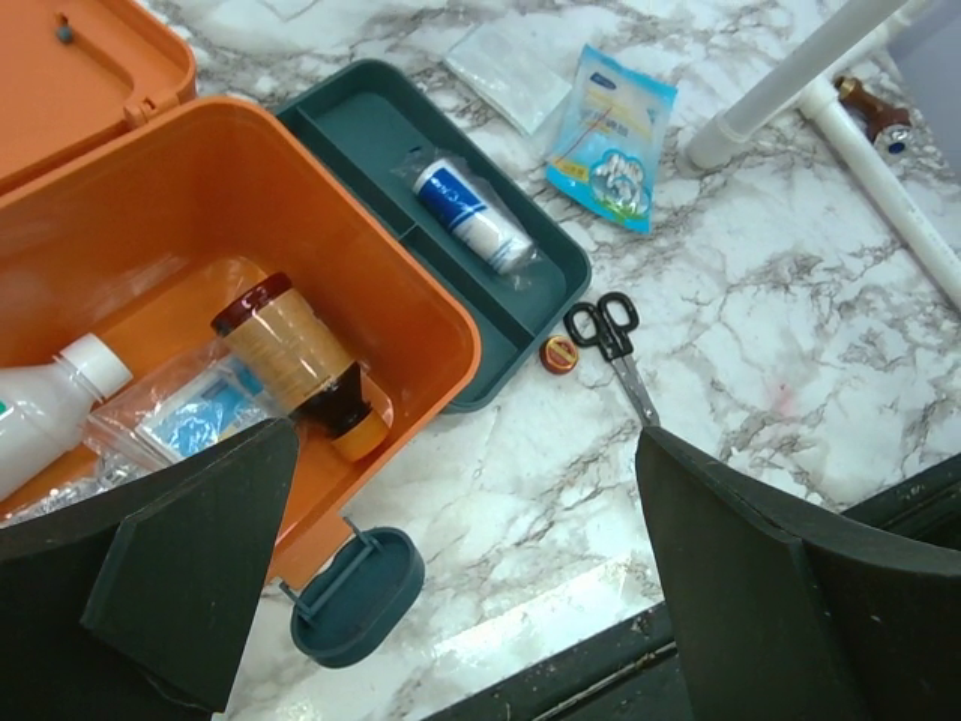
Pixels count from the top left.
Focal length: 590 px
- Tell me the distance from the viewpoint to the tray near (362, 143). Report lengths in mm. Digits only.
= 399
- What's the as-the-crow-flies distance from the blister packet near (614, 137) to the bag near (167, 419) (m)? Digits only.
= 0.383
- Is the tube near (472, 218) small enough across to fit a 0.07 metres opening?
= Yep
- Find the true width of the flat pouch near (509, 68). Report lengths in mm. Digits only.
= 90
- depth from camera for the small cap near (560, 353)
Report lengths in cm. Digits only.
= 40.0
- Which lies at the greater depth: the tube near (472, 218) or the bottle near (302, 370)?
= tube
